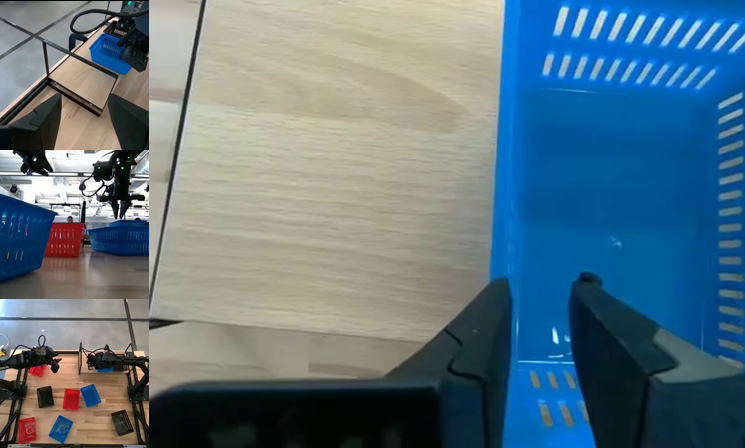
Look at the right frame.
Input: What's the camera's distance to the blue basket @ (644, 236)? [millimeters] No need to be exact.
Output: 185 mm
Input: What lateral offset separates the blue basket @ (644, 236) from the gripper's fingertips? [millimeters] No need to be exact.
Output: right by 54 mm
